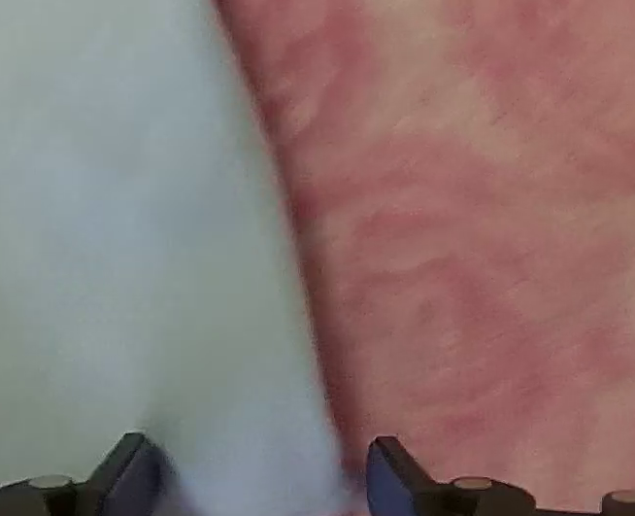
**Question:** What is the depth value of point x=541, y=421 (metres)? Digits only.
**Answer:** 0.163

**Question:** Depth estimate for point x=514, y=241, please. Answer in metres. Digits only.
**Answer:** 0.184

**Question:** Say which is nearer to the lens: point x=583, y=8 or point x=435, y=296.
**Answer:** point x=435, y=296

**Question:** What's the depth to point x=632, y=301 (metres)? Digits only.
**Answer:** 0.172

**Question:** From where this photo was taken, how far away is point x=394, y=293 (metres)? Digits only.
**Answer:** 0.182

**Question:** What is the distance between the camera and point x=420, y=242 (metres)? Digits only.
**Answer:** 0.187

